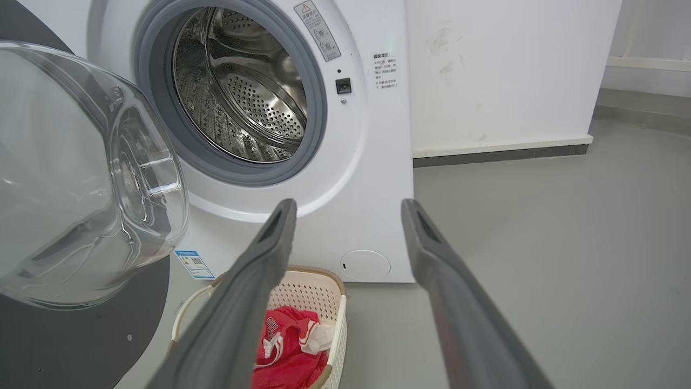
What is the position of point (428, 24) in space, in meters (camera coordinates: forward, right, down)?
(0.824, 0.271, -0.528)

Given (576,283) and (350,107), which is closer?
(350,107)

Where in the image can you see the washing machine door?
[81,178]

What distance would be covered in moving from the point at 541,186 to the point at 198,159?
1008 mm

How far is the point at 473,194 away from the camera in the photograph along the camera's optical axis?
89.3 centimetres

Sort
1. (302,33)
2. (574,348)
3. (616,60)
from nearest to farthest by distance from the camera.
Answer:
1. (302,33)
2. (574,348)
3. (616,60)

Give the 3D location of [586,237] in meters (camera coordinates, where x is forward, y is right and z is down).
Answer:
(0.666, 0.637, 0.121)

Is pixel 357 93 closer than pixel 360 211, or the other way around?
pixel 357 93

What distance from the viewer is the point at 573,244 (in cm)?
65.8

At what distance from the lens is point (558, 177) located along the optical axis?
0.883 metres

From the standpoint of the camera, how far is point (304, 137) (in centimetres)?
46.4

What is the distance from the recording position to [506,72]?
862 mm

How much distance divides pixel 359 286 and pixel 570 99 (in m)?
0.946

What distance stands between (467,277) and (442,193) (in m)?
0.912

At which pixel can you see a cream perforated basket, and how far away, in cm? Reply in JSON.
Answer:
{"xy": [331, 294], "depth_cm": 55.6}

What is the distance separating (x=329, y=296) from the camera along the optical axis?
1.844 feet

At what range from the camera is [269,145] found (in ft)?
2.704

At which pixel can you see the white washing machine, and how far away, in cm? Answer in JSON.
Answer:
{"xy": [367, 178], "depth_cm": 47.4}

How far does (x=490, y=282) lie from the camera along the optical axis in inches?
24.31

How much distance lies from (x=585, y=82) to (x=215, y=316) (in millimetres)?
1211
